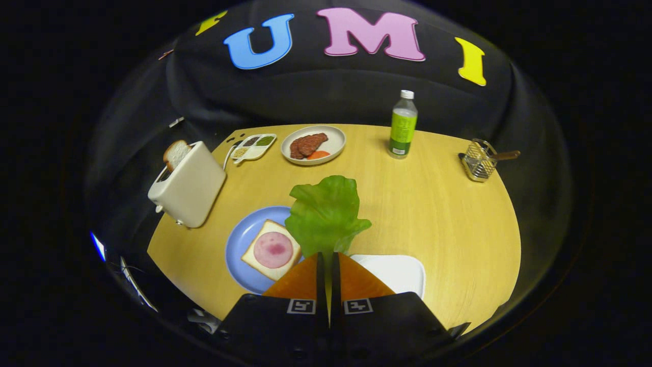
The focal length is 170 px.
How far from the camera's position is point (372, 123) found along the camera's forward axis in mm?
612

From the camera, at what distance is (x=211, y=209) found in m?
0.381

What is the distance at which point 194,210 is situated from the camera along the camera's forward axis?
0.308m

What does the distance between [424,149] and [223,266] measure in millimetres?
650

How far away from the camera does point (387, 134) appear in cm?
53.1

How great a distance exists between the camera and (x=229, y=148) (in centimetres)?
60.1

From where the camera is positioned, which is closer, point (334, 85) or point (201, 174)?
point (201, 174)

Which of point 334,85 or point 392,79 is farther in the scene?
point 334,85

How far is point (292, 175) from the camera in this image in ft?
1.434

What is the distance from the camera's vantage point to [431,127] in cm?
56.3

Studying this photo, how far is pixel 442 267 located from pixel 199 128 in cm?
124.9

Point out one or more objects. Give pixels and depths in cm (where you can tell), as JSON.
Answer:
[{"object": "wooden handle", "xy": [507, 156]}, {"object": "tomato slice", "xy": [319, 156], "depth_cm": 46.1}, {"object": "green-labelled bottle", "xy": [403, 124], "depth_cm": 34.3}, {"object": "blue plate", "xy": [240, 240], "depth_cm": 29.0}, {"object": "round wooden table", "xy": [433, 214], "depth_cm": 30.0}, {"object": "cream toaster", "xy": [189, 185], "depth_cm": 29.1}]

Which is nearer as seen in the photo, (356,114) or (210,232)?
(210,232)

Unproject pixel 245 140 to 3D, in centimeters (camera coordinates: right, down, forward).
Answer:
(-34.4, -23.1, 58.7)

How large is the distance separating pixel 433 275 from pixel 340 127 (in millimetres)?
610

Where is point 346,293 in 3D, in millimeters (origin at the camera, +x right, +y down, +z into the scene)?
(9, 69, 79)

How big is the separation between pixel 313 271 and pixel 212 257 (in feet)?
1.102

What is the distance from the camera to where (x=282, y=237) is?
0.274m
